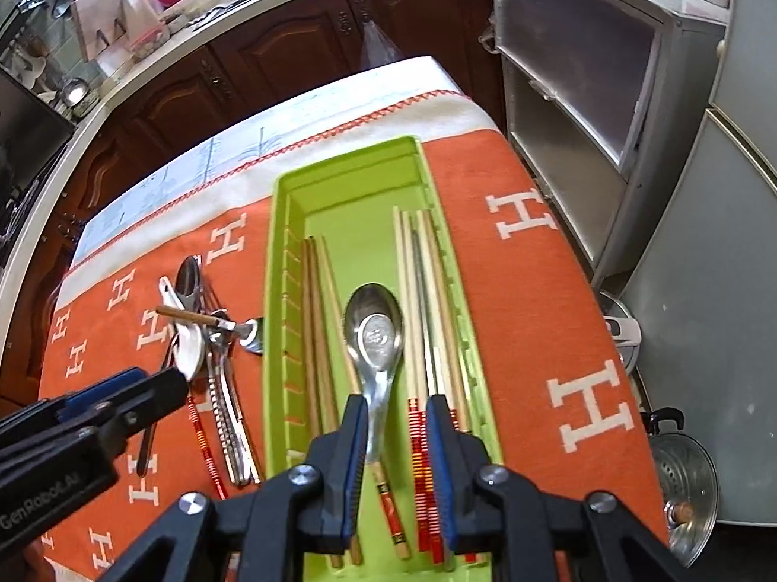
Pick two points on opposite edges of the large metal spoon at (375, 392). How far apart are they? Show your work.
Actual size: about 11.2 cm
Opposite edges: (372, 283), (377, 461)
Size in pixels = sqrt((377 - 372)^2 + (461 - 283)^2) = 178 px
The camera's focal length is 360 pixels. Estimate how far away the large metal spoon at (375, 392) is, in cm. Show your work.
Depth = focal length * actual size / size in pixels = 360 * 11.2 / 178 = 22.7 cm
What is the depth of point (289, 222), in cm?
27.0
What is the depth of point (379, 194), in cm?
29.4
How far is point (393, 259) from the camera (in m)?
0.261
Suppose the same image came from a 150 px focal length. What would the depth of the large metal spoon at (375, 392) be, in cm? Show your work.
Depth = focal length * actual size / size in pixels = 150 * 11.2 / 178 = 9.4 cm
